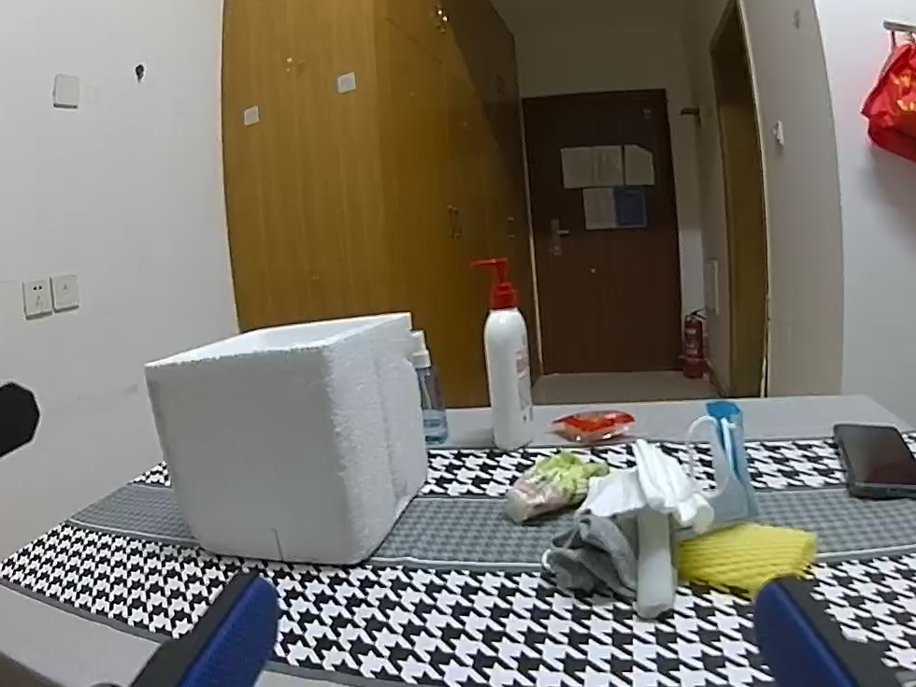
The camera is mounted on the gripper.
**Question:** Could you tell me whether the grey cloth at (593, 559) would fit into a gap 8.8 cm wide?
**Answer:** Yes

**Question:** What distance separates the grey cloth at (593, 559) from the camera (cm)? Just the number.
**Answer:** 33.9

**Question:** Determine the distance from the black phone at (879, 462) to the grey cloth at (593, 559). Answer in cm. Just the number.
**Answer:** 31.2

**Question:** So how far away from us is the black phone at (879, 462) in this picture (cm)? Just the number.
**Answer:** 45.1

